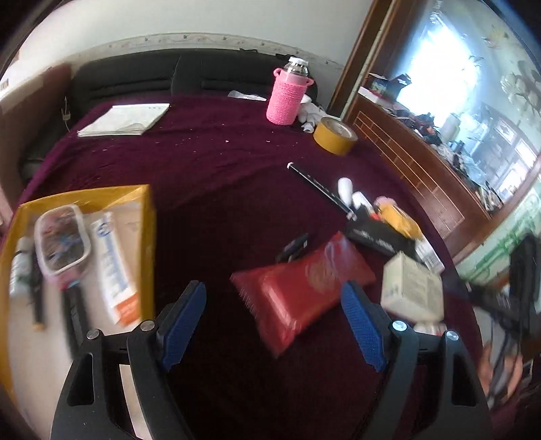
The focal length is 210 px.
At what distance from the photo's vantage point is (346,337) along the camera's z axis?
0.197m

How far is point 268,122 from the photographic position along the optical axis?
0.470 meters

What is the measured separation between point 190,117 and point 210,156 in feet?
0.558

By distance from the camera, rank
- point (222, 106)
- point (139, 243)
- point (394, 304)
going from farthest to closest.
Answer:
1. point (222, 106)
2. point (394, 304)
3. point (139, 243)

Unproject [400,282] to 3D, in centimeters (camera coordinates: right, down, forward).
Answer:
(16.2, 6.6, 21.7)

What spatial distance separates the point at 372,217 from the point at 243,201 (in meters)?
0.196

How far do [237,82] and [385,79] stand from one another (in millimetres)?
931

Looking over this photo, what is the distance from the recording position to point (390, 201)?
0.305 m

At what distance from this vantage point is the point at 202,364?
14.7cm

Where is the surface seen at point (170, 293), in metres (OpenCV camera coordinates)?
(-0.098, 0.063, 0.179)

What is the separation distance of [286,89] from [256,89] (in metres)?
0.993

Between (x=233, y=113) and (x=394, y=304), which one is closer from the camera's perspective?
(x=394, y=304)

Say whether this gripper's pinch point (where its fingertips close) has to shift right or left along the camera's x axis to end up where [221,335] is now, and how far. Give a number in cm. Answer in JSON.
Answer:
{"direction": "left", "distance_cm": 4.6}

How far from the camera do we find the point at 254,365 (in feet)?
0.523

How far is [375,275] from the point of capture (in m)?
0.261

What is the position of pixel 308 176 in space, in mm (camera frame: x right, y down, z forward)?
(63, -90, 343)

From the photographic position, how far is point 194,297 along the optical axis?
0.299 ft

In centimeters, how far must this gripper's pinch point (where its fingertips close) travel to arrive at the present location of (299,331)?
7.8

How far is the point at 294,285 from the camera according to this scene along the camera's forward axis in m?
0.197

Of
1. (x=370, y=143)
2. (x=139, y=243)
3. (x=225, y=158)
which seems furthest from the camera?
(x=370, y=143)

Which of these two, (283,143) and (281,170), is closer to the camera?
(281,170)

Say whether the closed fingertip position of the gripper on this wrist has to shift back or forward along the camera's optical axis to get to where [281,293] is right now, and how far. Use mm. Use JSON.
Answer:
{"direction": "forward", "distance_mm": 58}

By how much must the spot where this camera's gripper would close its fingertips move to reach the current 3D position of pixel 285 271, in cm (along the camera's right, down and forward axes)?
(1.4, 0.7, 7.3)

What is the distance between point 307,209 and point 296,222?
0.037 meters

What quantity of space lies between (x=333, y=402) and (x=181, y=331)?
0.180 metres

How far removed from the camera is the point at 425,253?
0.274 meters

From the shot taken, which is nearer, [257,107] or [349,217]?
[349,217]
